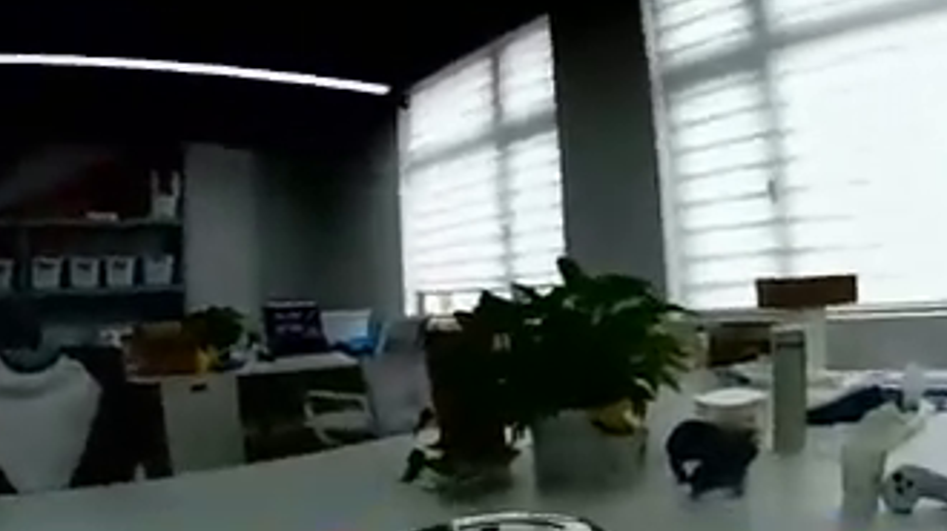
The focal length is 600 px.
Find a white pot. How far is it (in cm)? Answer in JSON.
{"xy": [572, 452], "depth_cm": 92.5}
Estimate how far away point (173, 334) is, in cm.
267.1
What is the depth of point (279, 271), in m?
5.068
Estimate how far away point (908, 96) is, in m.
1.815
